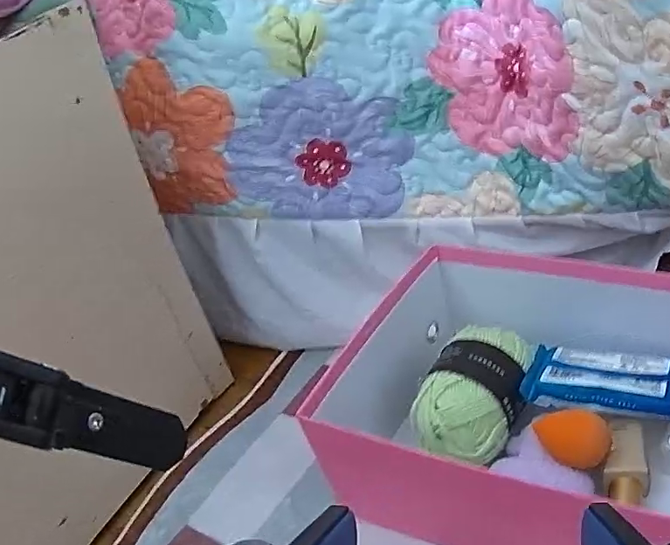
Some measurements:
I want to know how far pixel <165, 91> is from pixel <106, 283>. Answer in centimeters. Answer: 17.7 centimeters.
what is distance between pixel <17, 141> and pixel <51, 502>
Answer in centimeters. Answer: 28.0 centimeters.
Estimate the true distance between pixel <14, 172> and pixel <554, 280>. Answer in centimeters. Answer: 41.7 centimeters.
Of pixel <165, 91> and pixel <17, 141>, which one is farther from the camera? Answer: Pixel <165, 91>.
How far from the camera would you say pixel <14, 172> is? Answer in centimeters. Answer: 43.5 centimeters.
